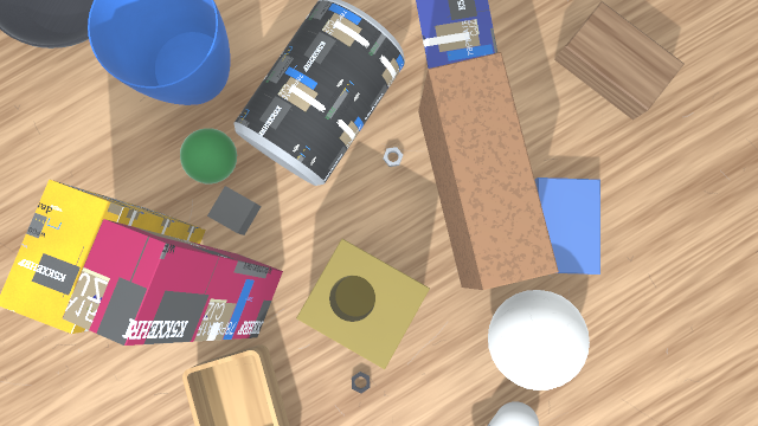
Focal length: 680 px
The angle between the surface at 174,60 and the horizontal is 0°.
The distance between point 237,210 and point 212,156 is 4.1 centimetres.
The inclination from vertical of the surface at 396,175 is 90°.
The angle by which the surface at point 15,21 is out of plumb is 43°.
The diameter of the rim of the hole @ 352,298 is 2.9 centimetres.
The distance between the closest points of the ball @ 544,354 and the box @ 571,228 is 1.5 centimetres.
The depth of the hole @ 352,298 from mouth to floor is 5.8 centimetres.
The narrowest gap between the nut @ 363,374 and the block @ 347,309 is 1.7 centimetres.
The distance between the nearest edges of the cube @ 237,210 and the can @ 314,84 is 3.3 centimetres.
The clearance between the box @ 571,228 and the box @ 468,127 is 0.8 centimetres.
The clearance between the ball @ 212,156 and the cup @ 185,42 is 1.9 centimetres.
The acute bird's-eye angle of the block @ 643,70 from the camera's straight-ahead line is 49°.
